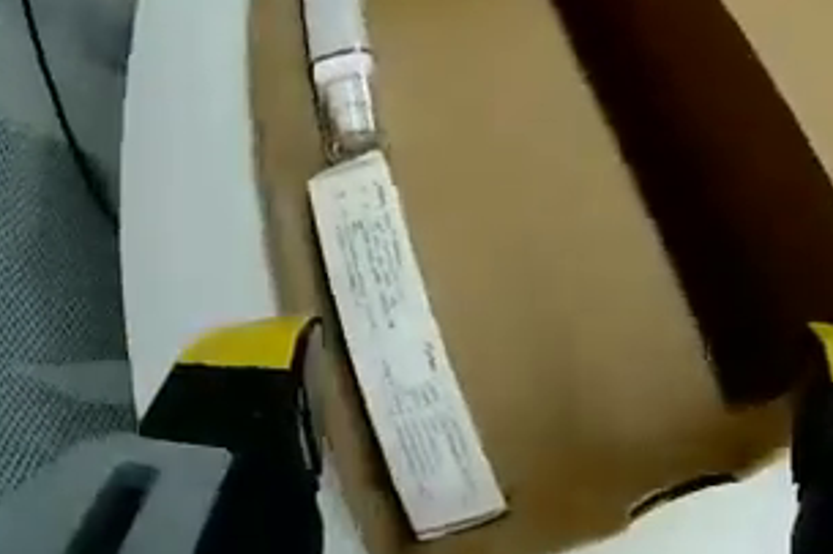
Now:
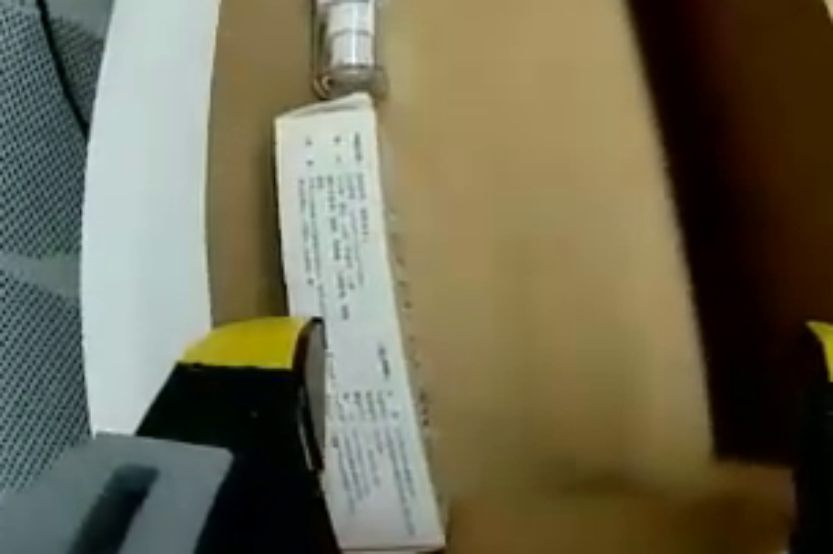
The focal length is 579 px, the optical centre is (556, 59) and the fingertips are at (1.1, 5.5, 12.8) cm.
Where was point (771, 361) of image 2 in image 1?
[753, 300]
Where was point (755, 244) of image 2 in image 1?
[720, 222]
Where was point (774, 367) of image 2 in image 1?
[757, 306]
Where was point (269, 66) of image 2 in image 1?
[293, 138]
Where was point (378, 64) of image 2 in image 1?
[377, 127]
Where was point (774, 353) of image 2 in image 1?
[755, 294]
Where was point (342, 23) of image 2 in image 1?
[341, 98]
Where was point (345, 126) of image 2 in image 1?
[367, 179]
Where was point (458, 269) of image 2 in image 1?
[471, 281]
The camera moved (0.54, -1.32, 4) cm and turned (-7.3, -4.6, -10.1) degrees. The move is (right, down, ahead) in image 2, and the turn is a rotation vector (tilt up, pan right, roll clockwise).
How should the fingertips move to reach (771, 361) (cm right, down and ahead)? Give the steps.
In image 1: (753, 300)
Lens distortion: too large to triangulate
Depth ≈ 15.8 cm
Right of the camera ≈ 6.9 cm
Down from the camera ≈ 9.7 cm
From the fingertips = (right, down, depth) - fingertips = (6.9, 9.7, 15.8) - (1.1, 5.5, 12.8) = (5.8, 4.2, 3.0) cm
Would the fingertips close on that exact spot? no
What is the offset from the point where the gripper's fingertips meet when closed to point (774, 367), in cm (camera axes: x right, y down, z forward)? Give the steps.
In image 1: (757, 306)
Lens distortion: too large to triangulate
Depth ≈ 15.7 cm
Right of the camera ≈ 7.0 cm
Down from the camera ≈ 9.9 cm
From the fingertips = (right, down, depth) - fingertips = (7.0, 9.9, 15.7) - (1.1, 5.5, 12.8) = (5.9, 4.4, 2.9) cm
Would the fingertips close on that exact spot? no
